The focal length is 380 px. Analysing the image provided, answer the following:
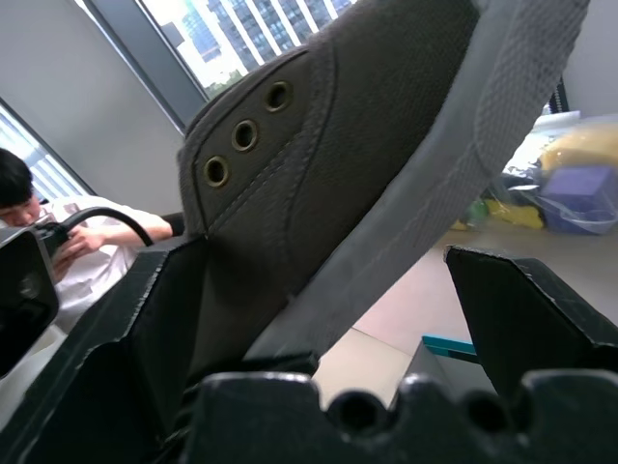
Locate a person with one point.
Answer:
[39,222]

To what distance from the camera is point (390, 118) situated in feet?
0.291

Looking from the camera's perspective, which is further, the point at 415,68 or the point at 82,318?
the point at 415,68

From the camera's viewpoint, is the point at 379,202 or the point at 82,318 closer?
the point at 82,318

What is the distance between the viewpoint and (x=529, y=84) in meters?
0.087

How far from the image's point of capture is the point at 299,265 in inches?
3.78

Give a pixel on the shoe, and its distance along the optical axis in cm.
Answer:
(319,164), 8.9 cm

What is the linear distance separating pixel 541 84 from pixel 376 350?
346 millimetres

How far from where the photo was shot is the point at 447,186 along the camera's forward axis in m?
0.089

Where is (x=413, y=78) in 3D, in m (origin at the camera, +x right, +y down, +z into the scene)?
(0.025, -0.035, 0.088)

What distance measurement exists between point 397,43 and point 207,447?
0.289 feet

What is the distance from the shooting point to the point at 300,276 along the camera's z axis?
97 millimetres

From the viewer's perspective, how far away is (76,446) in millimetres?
53

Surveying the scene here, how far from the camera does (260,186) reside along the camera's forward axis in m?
0.095

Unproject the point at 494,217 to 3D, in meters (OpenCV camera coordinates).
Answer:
(0.228, -0.014, 0.454)

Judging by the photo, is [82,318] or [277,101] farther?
[277,101]

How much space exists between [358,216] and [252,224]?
0.026 metres

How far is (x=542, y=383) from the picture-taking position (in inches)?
2.00
